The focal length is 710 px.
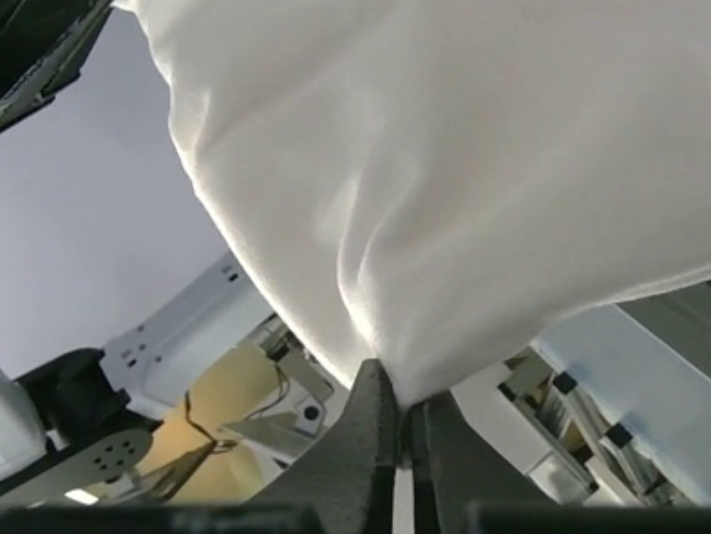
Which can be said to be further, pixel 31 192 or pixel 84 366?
pixel 31 192

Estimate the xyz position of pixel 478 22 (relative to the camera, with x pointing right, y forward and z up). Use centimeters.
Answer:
(3.3, 18.9, 6.6)

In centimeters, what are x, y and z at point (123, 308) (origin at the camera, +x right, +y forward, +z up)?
(-29.0, 91.7, -5.3)

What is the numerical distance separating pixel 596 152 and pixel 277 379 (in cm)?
99.1

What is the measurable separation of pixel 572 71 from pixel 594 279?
0.198 ft

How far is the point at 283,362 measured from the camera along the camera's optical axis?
42.70 inches

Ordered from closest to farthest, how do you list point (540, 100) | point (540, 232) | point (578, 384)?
point (540, 232) < point (540, 100) < point (578, 384)

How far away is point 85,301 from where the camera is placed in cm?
88.8

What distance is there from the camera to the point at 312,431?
113.7 centimetres

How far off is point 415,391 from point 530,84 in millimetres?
96

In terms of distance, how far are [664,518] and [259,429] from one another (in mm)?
1061

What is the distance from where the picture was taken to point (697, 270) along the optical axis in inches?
6.21

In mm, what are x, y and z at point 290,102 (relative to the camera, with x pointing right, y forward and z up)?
(-17, 188, 43)

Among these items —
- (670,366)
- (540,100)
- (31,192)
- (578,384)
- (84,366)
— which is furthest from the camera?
(578,384)

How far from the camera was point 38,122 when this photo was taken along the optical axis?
2.493 feet

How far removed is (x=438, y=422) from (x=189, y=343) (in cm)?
49.6

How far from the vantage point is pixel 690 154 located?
16.3 cm

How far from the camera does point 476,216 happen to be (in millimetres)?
152

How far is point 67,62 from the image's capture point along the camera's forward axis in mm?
288

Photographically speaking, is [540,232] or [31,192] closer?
[540,232]

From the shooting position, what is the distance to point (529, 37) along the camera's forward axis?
185 millimetres

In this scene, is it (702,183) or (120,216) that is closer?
(702,183)
